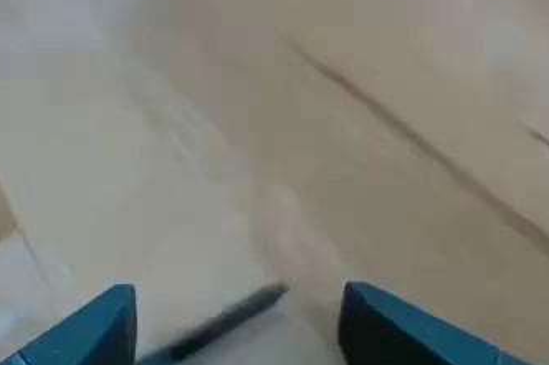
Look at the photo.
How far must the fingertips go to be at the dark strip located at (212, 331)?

10 mm

